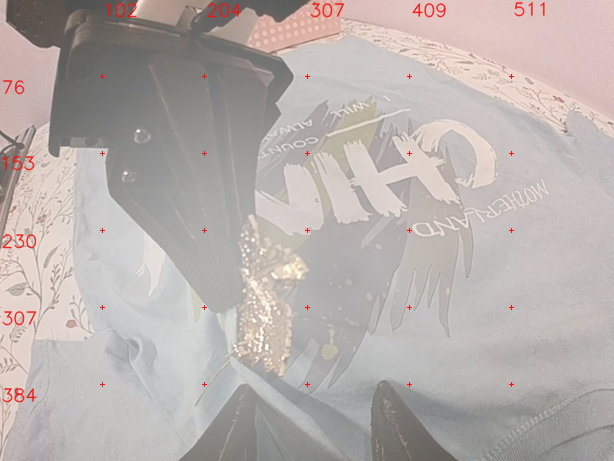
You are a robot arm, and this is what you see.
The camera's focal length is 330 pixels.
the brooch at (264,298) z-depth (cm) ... 7.9
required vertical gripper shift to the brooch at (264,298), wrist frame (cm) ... 3.8 up
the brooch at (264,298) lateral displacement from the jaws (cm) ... 1.2 to the left
